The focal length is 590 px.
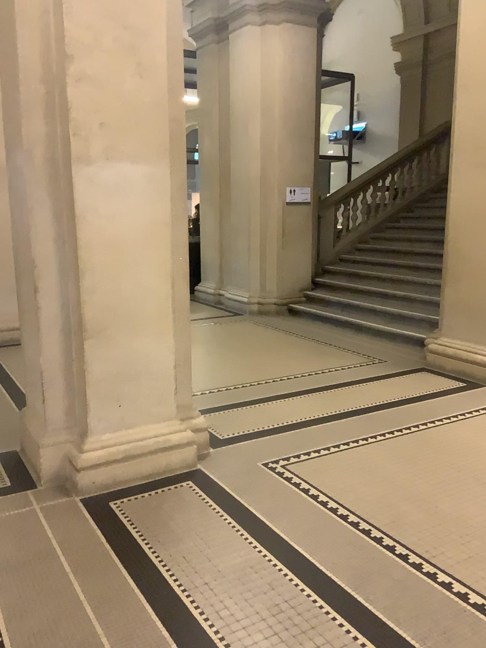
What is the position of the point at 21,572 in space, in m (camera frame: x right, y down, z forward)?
(-0.93, 1.04, 2.51)

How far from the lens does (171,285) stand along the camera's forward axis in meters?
3.42

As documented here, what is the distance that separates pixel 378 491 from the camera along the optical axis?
3192 millimetres

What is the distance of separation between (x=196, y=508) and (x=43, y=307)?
1.35m

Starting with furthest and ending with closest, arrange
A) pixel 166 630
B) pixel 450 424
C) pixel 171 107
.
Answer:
pixel 450 424, pixel 171 107, pixel 166 630

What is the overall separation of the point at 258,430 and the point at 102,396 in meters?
1.23

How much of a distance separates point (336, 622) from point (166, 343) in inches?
69.1

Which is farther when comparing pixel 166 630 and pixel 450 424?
pixel 450 424

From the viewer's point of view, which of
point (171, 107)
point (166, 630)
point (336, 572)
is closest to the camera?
point (166, 630)

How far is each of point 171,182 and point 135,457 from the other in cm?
155

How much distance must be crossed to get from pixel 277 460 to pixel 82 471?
114cm

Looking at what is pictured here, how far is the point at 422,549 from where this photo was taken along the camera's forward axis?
2.65 m

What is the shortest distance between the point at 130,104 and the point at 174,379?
156 centimetres

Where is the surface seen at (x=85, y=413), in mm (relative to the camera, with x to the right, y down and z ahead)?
(-854, 485, 3238)

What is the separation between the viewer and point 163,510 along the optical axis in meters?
3.00

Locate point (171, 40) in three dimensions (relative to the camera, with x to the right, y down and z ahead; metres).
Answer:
(-0.39, -1.54, 3.21)

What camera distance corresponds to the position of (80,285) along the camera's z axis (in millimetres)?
3107

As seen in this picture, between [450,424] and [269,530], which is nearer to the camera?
[269,530]

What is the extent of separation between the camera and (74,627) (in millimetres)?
2176

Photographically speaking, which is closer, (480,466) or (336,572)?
(336,572)

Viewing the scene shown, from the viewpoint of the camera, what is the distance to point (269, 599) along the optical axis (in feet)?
7.59

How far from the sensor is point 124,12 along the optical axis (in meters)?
2.98

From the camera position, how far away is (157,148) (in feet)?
10.6
